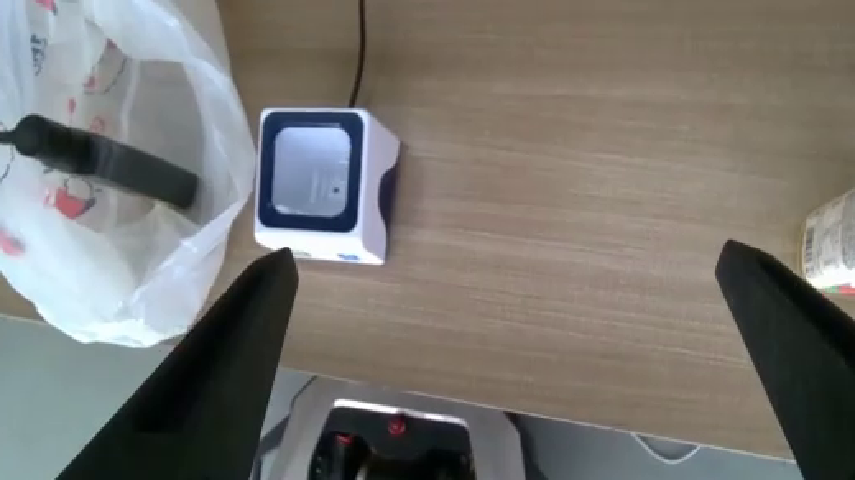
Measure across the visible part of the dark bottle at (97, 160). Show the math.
Actual size ≈ 3.2 cm
Edges: (93, 176), (105, 137)
Size in pixels = sqrt((105 - 93)^2 + (176 - 137)^2) = 41 px
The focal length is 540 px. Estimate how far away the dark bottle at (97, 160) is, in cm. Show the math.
Depth = focal length * actual size / size in pixels = 540 * 3.2 / 41 = 42.1 cm
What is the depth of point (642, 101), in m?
0.415
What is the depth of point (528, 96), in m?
0.438
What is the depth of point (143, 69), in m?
0.524
